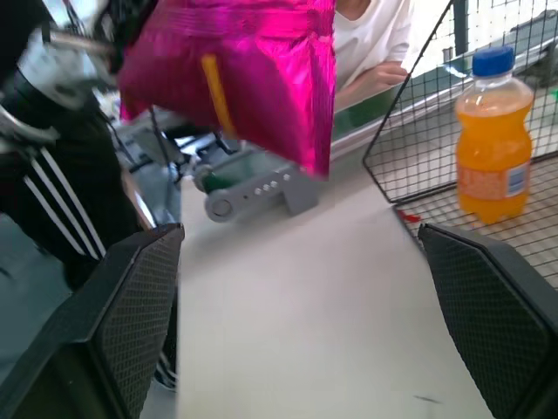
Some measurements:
- the orange bottle max extent: 15.3 cm
- sensor-to-orange bottle distance: 28.8 cm
